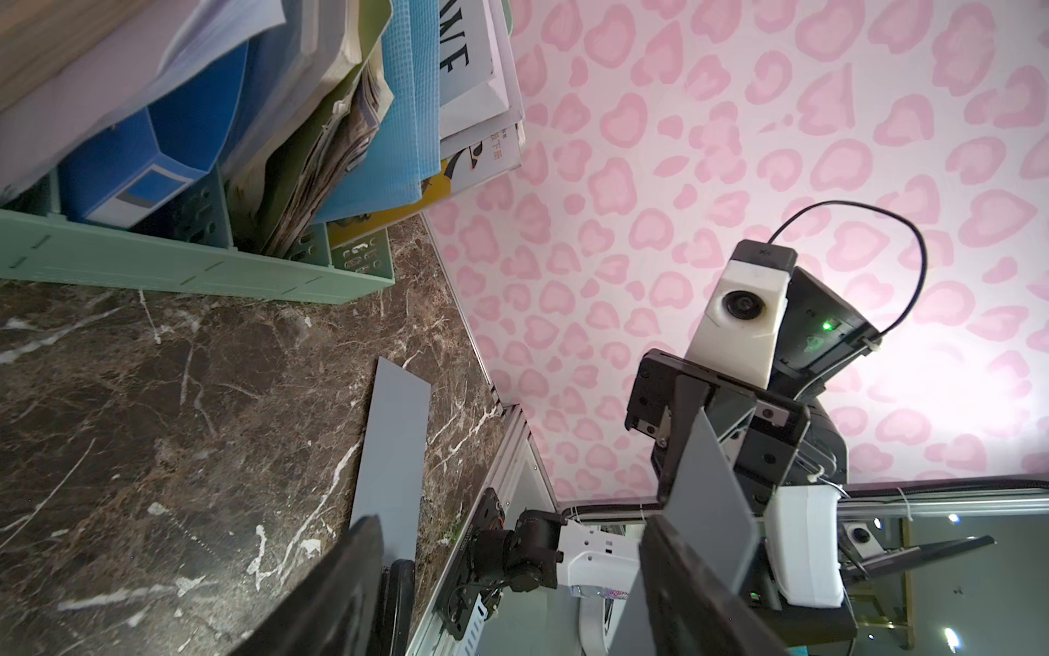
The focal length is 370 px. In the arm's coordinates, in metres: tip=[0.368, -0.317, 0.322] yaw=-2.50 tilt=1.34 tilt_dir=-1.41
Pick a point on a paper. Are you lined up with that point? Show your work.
Paper: at (180, 35)
Where the gripper would land if lowered vertically: (43, 559)
Offset right in the image ~ -0.099 m (as if seen from straight overhead; perspective puts the point's pixel right of the landing spot)
Offset up in the image ~ 0.140 m
Image right, in the arm's axes = (cos(yaw), sin(yaw)) = (cos(-2.50), sin(-2.50)) = (-0.801, -0.598)
Image up, in the arm's axes = (-sin(yaw), cos(yaw)) = (0.598, -0.801)
Move = offset right * image right + offset up * image up = -0.099 * (-0.801, -0.598) + 0.140 * (0.598, -0.801) = (0.163, -0.053) m
Target = tip + move = (0.368, -0.317) + (0.163, -0.053) = (0.531, -0.370) m
Distance to move = sqrt(0.163**2 + (-0.053)**2) = 0.171 m
Lined up (within 0.02 m)? 0.171 >= 0.02, so no
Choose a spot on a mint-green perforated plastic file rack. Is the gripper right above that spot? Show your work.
Mint-green perforated plastic file rack: at (143, 256)
Where the gripper would land if lowered vertically: (43, 559)
Offset right in the image ~ -0.049 m (as if seen from straight overhead; perspective puts the point's pixel right of the landing spot)
Offset up in the image ~ 0.150 m
Image right, in the arm's axes = (cos(yaw), sin(yaw)) = (cos(-2.50), sin(-2.50)) = (-0.801, -0.598)
Image up, in the arm's axes = (-sin(yaw), cos(yaw)) = (0.598, -0.801)
Move = offset right * image right + offset up * image up = -0.049 * (-0.801, -0.598) + 0.150 * (0.598, -0.801) = (0.129, -0.091) m
Target = tip + move = (0.368, -0.317) + (0.129, -0.091) = (0.497, -0.408) m
Distance to move = sqrt(0.129**2 + (-0.091)**2) = 0.158 m
Lined up (within 0.02 m)? 0.158 >= 0.02, so no
